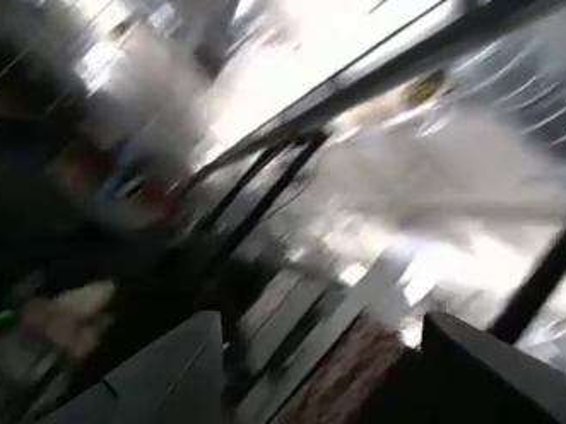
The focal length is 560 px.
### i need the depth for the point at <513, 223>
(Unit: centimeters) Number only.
375.9

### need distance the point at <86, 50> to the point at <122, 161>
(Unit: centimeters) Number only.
105.6

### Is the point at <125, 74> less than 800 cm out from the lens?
yes

